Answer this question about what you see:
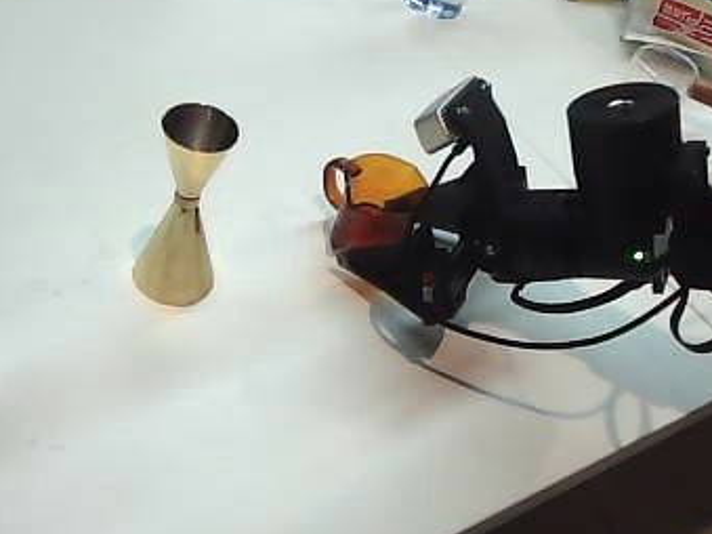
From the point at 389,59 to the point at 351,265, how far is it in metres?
0.289

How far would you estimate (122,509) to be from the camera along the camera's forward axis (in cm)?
50.1

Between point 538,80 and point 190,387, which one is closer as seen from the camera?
point 190,387

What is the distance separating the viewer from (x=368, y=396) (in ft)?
1.936

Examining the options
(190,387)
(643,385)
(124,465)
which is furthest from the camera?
(643,385)

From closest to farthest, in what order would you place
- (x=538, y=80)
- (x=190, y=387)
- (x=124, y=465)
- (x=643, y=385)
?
1. (x=124, y=465)
2. (x=190, y=387)
3. (x=643, y=385)
4. (x=538, y=80)

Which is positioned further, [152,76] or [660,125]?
[152,76]

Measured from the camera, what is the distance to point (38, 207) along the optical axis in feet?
2.073

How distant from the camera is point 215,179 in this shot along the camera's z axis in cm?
69.1

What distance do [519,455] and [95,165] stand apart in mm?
351

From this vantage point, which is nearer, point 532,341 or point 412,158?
point 532,341

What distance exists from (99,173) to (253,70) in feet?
0.610

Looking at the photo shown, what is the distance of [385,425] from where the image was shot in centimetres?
57.8

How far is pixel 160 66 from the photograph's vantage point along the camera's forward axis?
0.767 metres

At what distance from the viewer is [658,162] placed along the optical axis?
52.9 cm

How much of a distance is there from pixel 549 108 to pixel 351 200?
0.308 meters

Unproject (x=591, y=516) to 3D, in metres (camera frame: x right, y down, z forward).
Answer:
(0.335, 0.354, 1.373)

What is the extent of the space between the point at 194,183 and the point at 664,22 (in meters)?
0.590

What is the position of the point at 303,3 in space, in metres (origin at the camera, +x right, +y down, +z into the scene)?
(-0.049, -0.247, 0.884)

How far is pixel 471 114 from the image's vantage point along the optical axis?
574 millimetres

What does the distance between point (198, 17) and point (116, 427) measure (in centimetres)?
42.5

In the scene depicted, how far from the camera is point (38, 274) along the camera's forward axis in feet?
1.950

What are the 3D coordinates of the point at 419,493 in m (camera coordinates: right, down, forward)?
(0.036, 0.129, 0.550)
